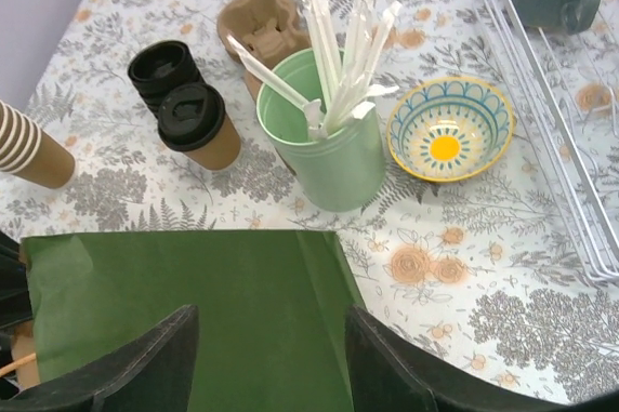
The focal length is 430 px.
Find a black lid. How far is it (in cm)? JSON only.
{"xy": [193, 110], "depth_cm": 49.4}
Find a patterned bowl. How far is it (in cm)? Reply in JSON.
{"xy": [450, 127], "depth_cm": 48.2}
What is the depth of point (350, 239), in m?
0.499
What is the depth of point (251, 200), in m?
0.558
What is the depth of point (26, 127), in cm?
57.8
